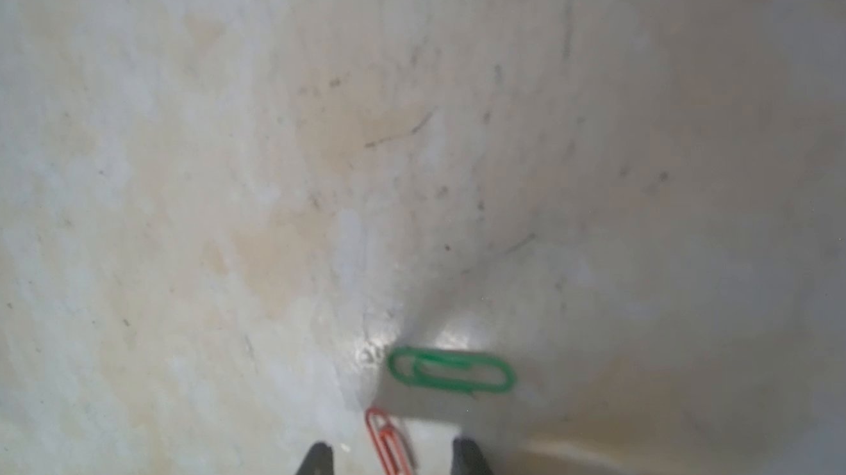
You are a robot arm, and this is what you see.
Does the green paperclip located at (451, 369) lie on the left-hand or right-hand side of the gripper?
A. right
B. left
A. right
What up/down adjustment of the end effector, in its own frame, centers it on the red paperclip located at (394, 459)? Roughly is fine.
down by 1 cm
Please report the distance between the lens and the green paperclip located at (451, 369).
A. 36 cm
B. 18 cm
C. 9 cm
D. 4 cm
C. 9 cm
